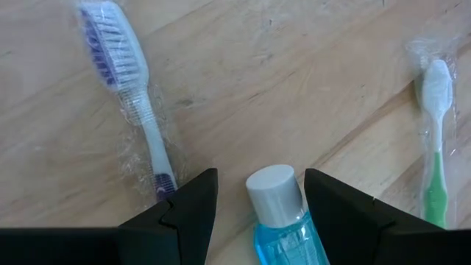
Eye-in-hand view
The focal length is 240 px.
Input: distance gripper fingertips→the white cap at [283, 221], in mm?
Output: 22 millimetres
